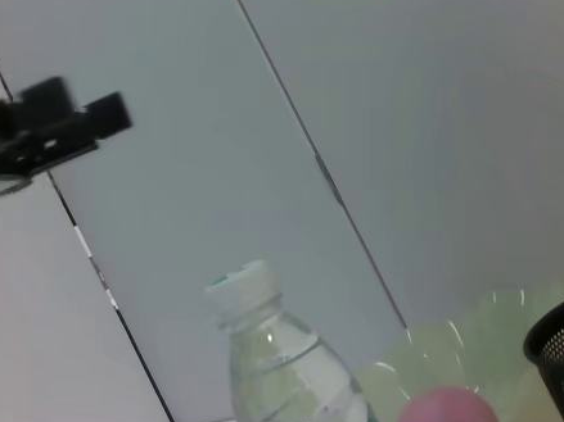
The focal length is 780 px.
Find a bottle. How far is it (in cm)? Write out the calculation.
Position in the image: (293, 388)
Endpoints: (232, 393), (325, 344)
Size in pixels = sqrt((325 - 232)**2 + (393 - 344)**2) = 105 px
Physical size ~ 4.6 cm
Depth = focal length * physical size / size in pixels = 780 * 4.6 / 105 = 34.2 cm
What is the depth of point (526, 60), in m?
0.51
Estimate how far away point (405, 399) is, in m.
0.56
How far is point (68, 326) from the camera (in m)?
0.88
